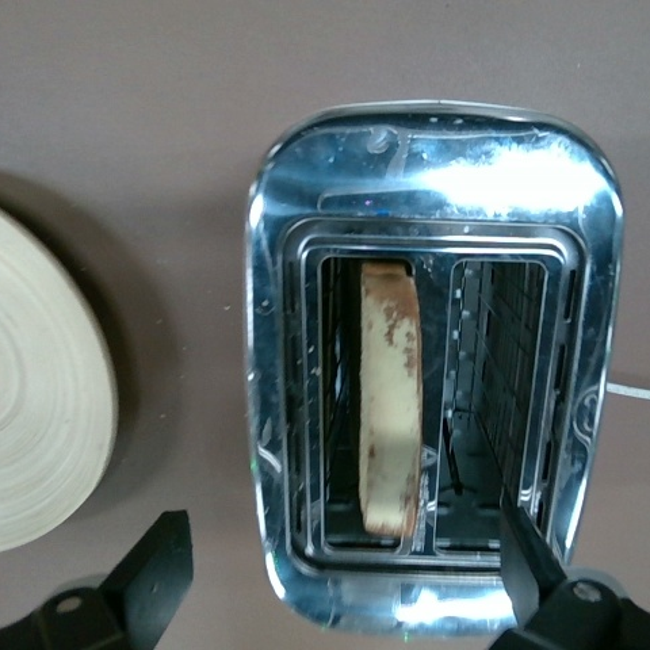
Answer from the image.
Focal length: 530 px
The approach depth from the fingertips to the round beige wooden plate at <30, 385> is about 23.9 cm.
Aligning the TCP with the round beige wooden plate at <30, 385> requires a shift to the left.
